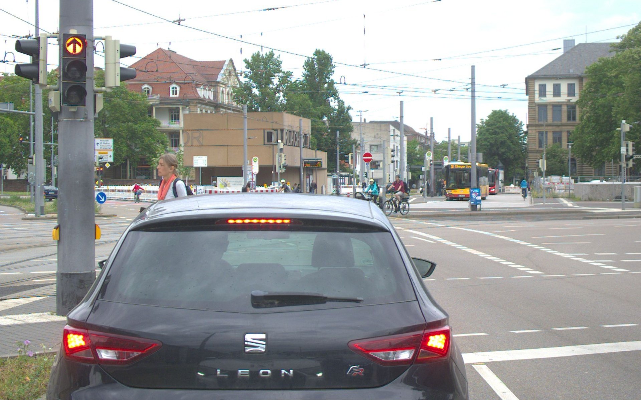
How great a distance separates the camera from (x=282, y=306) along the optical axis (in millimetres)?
4271

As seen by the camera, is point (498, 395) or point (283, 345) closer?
point (283, 345)

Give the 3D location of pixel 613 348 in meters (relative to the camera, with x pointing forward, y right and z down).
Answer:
(10.84, 2.80, 1.44)

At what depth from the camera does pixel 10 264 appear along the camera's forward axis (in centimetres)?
2275

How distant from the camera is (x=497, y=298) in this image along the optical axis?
1585 cm

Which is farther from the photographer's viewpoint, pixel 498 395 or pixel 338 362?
pixel 498 395

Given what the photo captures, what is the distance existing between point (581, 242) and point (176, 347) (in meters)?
26.1

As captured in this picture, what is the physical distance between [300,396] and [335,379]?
5.8 inches

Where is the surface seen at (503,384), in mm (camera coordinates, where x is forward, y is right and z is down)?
(8733, 1416, 1434)

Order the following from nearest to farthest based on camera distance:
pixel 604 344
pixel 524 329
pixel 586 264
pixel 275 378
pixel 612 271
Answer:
pixel 275 378 → pixel 604 344 → pixel 524 329 → pixel 612 271 → pixel 586 264

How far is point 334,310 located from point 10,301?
448 inches

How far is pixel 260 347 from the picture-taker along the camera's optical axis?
419 centimetres

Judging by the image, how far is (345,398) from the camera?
13.3 ft

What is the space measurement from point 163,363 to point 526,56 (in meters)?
33.1

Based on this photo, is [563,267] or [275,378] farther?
[563,267]

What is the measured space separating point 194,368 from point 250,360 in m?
0.21

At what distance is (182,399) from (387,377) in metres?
0.78

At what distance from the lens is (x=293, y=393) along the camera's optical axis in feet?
13.6

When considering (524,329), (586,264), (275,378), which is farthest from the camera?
(586,264)

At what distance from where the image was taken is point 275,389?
13.7 ft

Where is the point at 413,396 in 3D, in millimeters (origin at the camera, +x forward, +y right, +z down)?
(4293, 356, 748)

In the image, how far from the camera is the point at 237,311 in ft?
14.0

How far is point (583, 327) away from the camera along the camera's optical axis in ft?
41.2
